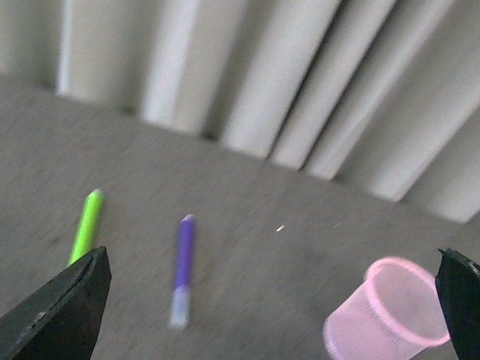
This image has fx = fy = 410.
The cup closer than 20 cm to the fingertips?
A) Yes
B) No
B)
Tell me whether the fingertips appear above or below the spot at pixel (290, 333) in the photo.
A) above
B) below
A)
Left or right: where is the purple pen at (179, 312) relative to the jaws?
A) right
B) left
B)
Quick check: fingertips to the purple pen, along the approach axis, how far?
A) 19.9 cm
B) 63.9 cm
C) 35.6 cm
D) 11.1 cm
A)
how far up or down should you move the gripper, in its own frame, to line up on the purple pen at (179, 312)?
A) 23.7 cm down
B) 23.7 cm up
A)
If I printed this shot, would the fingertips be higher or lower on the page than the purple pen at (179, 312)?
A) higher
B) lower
A)
